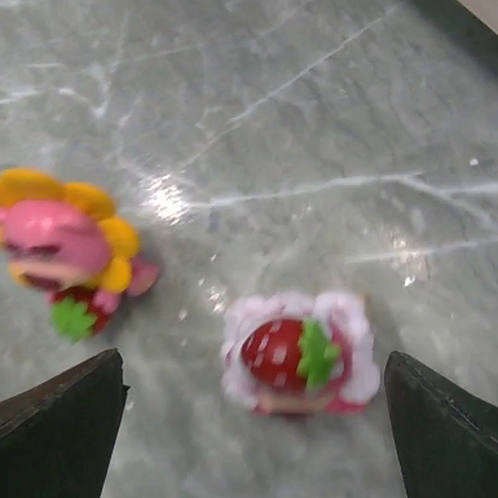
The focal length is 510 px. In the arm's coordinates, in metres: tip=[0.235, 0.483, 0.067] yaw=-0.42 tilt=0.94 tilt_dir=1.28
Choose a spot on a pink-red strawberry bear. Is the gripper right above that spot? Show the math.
Pink-red strawberry bear: pixel (295, 353)
Going straight down, the gripper lands at: (252, 364)
Error right in the image ≈ 0.015 m
Error up in the image ≈ 0.005 m
Image right, in the arm's axes = (cos(yaw), sin(yaw)) = (cos(-0.42), sin(-0.42)) = (0.913, -0.408)
Image up, in the arm's axes = (-sin(yaw), cos(yaw)) = (0.408, 0.913)
Move = error right × image right + error up × image up = 0.015 × (0.913, -0.408) + 0.005 × (0.408, 0.913) = (0.016, -0.002) m
Target = tip + move = (0.235, 0.483) + (0.016, -0.002) = (0.251, 0.481) m
Length of the move = √(0.016² + (-0.002)²) = 0.016 m
Lined up (within 0.02 m)? 0.016 < 0.02, so yes
